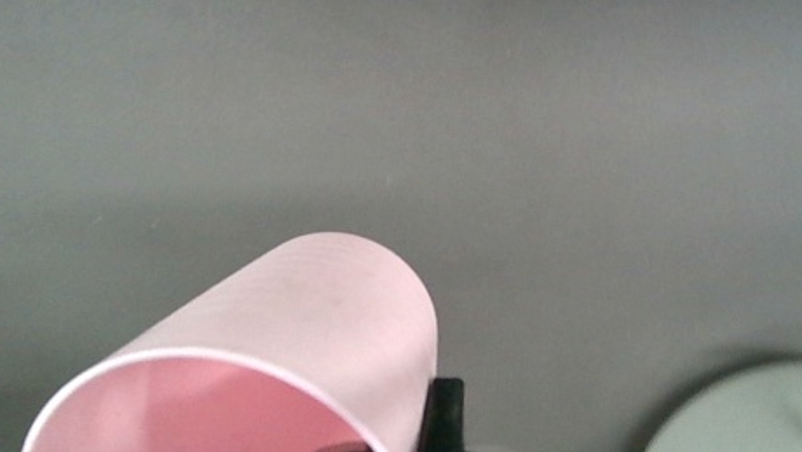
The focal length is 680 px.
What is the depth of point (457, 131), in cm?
45.0
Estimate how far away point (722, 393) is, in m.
0.437
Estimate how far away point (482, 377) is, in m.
0.481
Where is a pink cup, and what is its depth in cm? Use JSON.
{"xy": [304, 353], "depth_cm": 11.5}
